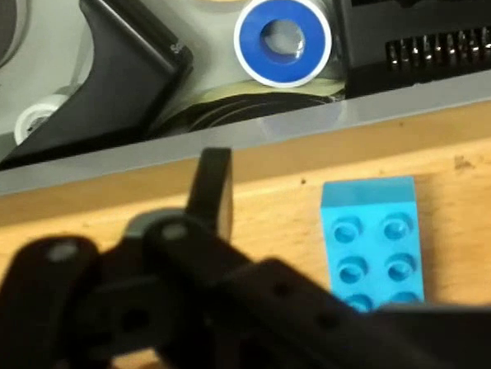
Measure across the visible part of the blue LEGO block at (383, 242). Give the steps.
Actual size ≈ 3.4 cm
Endpoints: (325, 248), (419, 239)
Apparent size = √((419 - 325)² + (248 - 239)²) = 94 px
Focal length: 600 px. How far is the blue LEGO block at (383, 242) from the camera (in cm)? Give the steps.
Distance from the camera = focal length × actual size / apparent size = 600 × 3.4 / 94 = 21.7 cm
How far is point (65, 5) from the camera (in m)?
0.363
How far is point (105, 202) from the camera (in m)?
0.261
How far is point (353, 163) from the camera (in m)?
0.233
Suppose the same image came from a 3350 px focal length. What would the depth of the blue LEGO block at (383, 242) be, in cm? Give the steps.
Distance from the camera = focal length × actual size / apparent size = 3350 × 3.4 / 94 = 121.2 cm
